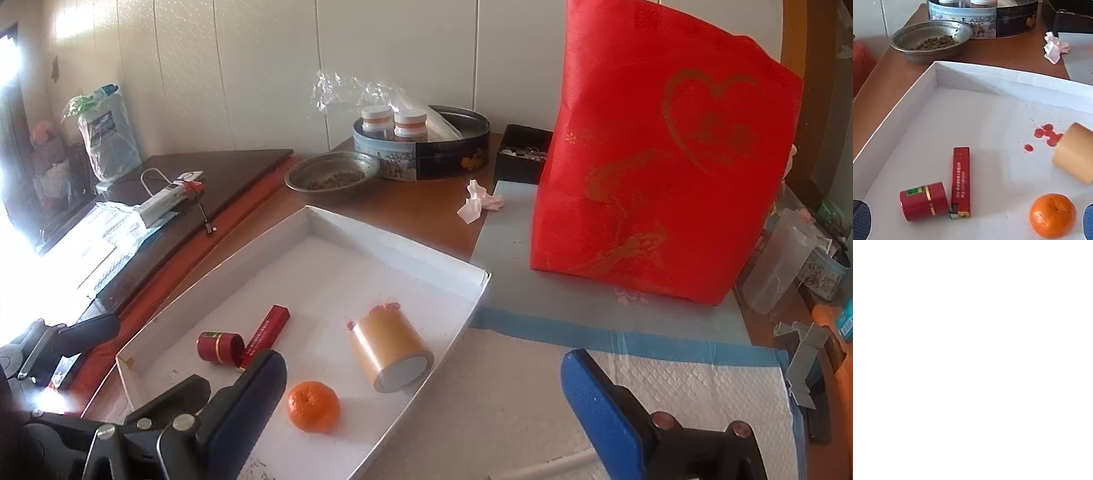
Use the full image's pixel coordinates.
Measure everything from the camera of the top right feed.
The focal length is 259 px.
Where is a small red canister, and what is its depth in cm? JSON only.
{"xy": [924, 207], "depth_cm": 21.2}
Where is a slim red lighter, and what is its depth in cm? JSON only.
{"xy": [960, 182], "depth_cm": 24.4}
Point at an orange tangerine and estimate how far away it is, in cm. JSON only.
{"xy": [1052, 216], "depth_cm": 19.8}
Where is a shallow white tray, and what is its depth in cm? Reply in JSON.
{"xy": [896, 117], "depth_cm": 28.9}
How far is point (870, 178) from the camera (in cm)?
25.2
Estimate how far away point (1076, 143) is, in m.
0.234
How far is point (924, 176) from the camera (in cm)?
26.4
